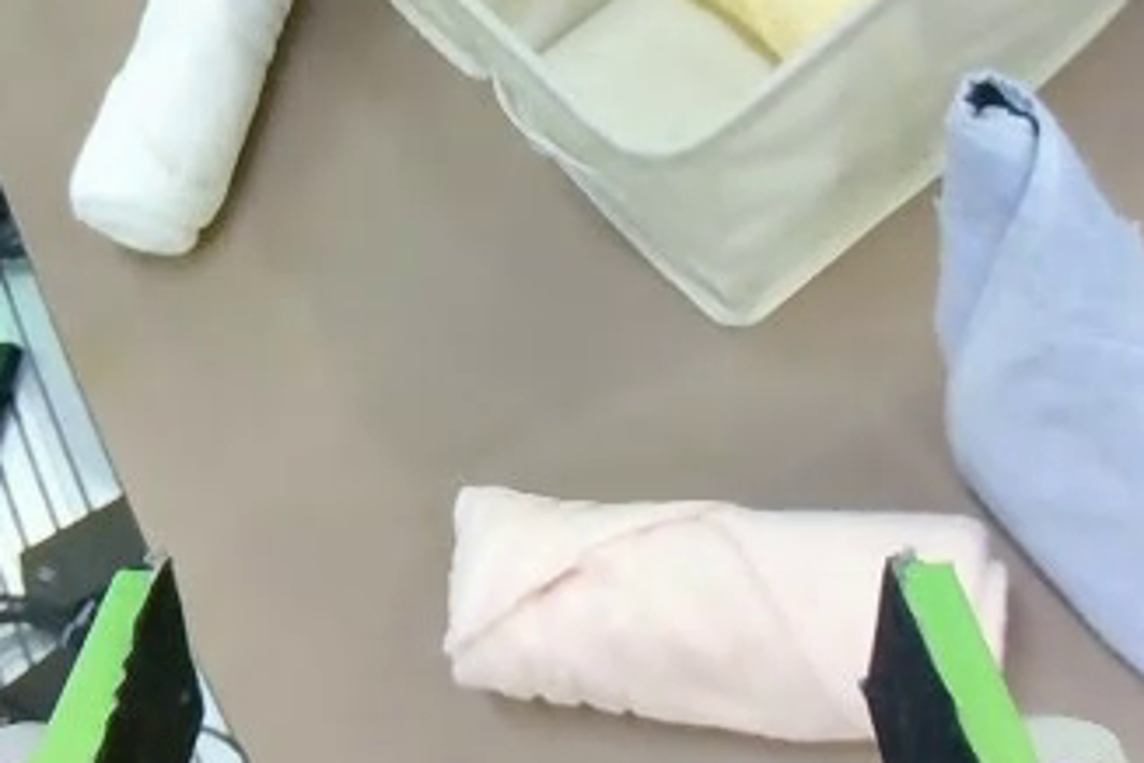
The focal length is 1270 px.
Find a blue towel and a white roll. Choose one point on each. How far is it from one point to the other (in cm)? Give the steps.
Blue towel: at (1089, 428), depth ≈ 40.2 cm
White roll: at (148, 183), depth ≈ 67.5 cm
Difference in the image plane ≈ 40.8 cm
Depth difference = 67.5 - 40.2 = 27.3 cm
Distance = sqrt(difference in the image plane^2 + depth difference^2) = sqrt(40.8^2 + 27.3^2) = 49.1 cm
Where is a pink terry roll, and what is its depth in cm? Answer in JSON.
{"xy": [708, 614], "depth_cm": 44.5}
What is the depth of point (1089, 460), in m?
0.409
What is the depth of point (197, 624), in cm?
60.7
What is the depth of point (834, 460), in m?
0.534
